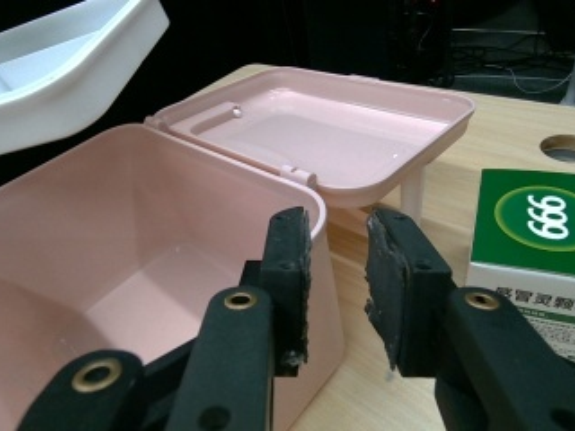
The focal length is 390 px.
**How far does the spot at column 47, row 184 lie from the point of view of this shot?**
0.285 meters.

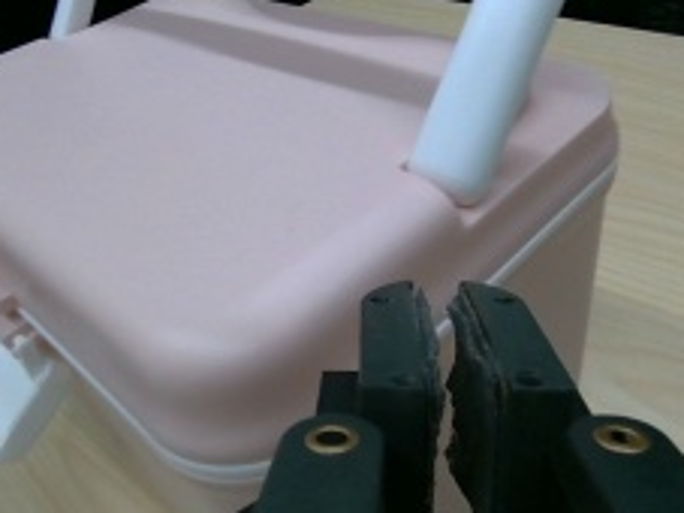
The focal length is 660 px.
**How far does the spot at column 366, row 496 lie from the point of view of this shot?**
0.060 meters.

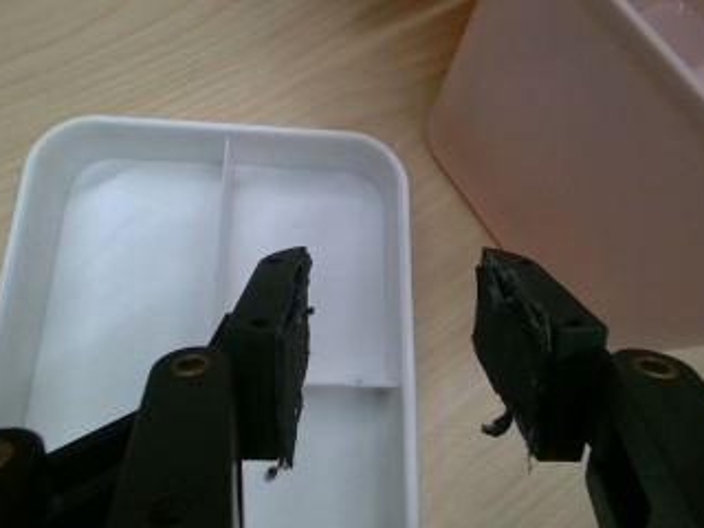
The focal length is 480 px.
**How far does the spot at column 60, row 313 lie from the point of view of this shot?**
0.204 meters.

